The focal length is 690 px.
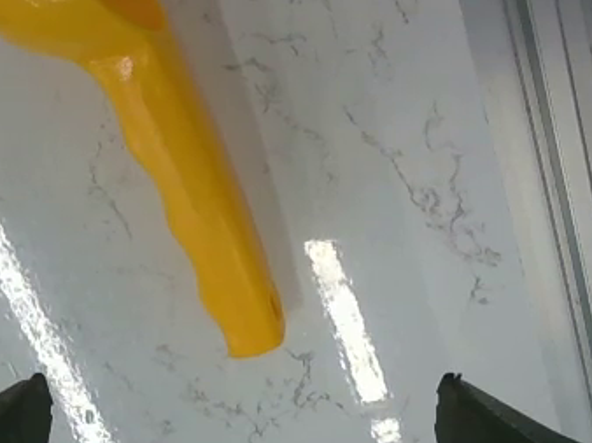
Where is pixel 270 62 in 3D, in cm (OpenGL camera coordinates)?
(-0.9, 5.3, -23.9)

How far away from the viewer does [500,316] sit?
266mm

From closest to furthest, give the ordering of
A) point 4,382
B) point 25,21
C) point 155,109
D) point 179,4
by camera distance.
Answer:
1. point 25,21
2. point 155,109
3. point 179,4
4. point 4,382

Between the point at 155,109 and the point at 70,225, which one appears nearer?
the point at 155,109

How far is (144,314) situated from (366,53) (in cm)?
12.4

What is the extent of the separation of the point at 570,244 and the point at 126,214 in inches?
6.50

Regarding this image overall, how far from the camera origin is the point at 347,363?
10.52 inches

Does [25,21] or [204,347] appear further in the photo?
[204,347]

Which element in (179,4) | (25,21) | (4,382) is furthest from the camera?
(4,382)

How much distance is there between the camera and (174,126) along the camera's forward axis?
20.7 cm

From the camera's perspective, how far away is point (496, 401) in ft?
0.391

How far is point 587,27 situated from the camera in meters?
0.247

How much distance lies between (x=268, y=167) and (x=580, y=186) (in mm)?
113

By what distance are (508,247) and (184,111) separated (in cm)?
13.0

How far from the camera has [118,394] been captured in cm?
26.5

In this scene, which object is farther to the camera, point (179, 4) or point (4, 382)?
point (4, 382)

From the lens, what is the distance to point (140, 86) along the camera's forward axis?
201mm

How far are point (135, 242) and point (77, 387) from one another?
0.216ft

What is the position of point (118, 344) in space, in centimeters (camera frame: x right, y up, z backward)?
(-6.9, -4.8, -26.0)

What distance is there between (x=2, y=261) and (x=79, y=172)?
46mm

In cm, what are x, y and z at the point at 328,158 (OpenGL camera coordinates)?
(1.1, 2.2, -24.7)

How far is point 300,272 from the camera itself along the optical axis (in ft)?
0.843

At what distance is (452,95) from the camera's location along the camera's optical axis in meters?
0.245
